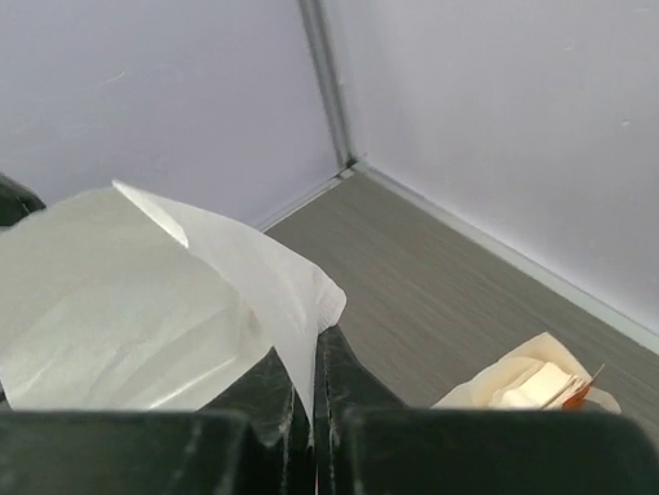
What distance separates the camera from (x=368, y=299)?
694 millimetres

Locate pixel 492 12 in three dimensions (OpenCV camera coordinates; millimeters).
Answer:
(168, -242, 529)

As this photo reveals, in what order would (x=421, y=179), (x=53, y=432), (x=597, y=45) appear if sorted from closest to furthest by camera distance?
(x=53, y=432)
(x=597, y=45)
(x=421, y=179)

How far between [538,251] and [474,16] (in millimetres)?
305

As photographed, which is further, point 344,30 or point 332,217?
point 332,217

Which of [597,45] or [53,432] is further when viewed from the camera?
[597,45]

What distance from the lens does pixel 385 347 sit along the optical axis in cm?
63.4

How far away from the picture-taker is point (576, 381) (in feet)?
1.418

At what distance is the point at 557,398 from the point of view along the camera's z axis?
428 millimetres

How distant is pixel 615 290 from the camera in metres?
0.595

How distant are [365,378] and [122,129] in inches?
27.60

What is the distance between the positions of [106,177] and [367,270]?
39.8 centimetres

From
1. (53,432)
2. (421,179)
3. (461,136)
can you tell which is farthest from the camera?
(421,179)

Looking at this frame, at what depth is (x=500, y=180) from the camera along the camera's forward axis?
658mm

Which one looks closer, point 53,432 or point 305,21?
point 53,432

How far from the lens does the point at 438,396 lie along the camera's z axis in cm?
57.2

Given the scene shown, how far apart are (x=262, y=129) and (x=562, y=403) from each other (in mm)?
607

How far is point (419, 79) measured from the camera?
0.682 meters

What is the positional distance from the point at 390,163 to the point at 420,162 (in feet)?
0.278

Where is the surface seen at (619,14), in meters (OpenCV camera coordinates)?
(0.242, -0.194, 0.430)

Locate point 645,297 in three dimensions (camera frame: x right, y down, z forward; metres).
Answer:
(0.355, 0.057, 0.566)

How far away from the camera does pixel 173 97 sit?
0.724 m

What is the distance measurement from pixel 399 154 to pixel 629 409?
0.482 metres
